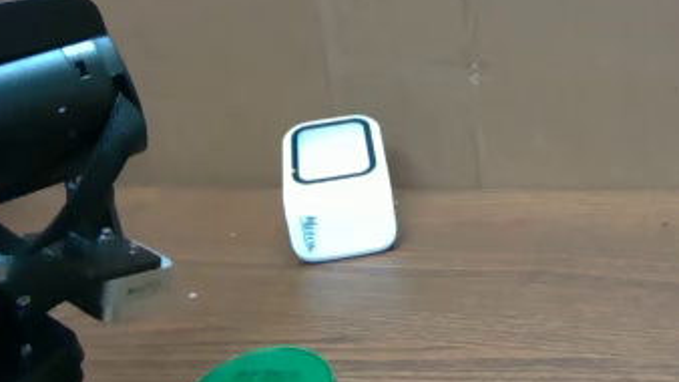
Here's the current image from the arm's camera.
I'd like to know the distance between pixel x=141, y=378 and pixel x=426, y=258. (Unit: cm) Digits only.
23.2
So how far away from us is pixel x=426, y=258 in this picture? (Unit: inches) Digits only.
20.9
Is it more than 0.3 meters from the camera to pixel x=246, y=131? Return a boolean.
True
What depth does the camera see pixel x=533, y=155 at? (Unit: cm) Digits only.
61.0
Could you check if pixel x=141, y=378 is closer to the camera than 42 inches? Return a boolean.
True
